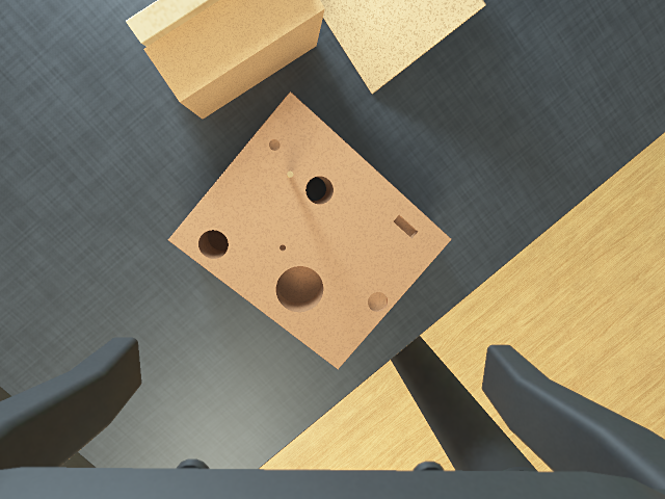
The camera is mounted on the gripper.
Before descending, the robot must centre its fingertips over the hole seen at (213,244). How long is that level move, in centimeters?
~7.2 centimetres

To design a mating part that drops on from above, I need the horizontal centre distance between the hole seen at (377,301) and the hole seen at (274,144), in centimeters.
~17.2 centimetres

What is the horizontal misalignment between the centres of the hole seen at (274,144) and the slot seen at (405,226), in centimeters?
~14.0 centimetres

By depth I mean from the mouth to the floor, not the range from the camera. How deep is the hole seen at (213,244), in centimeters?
~4.4 centimetres

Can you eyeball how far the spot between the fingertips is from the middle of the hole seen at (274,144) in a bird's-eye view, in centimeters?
~8.8 centimetres

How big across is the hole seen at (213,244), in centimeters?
~2.6 centimetres

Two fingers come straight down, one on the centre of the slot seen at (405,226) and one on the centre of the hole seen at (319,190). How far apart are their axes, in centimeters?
~8.7 centimetres

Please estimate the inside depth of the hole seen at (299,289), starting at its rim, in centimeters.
~2.8 centimetres

